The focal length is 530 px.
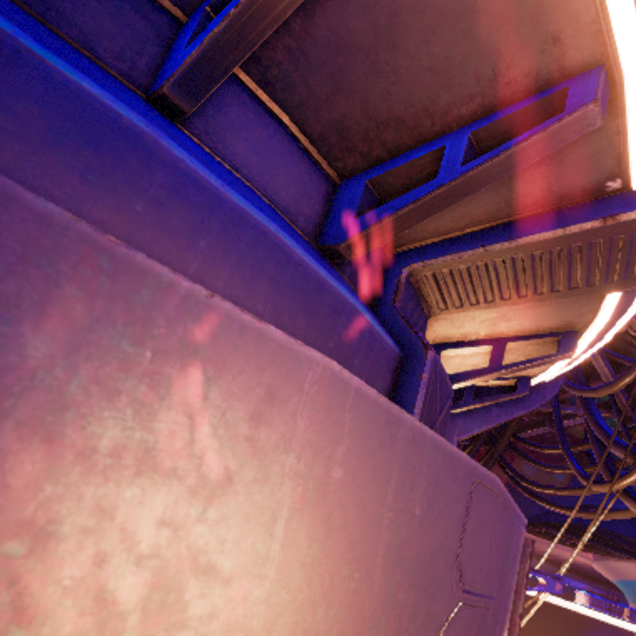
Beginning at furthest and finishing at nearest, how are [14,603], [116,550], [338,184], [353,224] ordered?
[338,184]
[353,224]
[116,550]
[14,603]

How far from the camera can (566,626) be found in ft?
190

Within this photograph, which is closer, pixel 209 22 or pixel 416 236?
pixel 209 22

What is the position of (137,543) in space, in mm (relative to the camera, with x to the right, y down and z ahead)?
(-255, 317, 733)

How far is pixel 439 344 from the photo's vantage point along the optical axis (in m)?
2.84

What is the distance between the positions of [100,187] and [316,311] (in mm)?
633

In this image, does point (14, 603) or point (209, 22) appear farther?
point (209, 22)

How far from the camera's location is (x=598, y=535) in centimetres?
2626

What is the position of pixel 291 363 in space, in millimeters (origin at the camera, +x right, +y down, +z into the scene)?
(-49, 79, 922)

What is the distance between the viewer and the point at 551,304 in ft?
8.12

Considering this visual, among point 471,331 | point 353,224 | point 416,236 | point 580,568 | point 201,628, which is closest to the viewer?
point 201,628

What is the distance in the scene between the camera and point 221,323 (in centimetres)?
85

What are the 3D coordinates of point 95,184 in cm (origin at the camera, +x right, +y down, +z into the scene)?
(-42, -25, 99)

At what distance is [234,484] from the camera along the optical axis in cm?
83

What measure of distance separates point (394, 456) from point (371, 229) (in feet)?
2.36

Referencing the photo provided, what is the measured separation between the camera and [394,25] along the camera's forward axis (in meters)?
1.33

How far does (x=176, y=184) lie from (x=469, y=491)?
105 cm

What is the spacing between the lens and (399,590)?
1149mm

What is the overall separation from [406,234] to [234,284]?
960mm

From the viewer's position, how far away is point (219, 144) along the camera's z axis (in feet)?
4.58

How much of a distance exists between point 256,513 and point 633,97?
4.72 feet

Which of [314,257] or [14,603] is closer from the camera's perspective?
[14,603]

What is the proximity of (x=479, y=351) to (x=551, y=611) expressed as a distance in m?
67.3
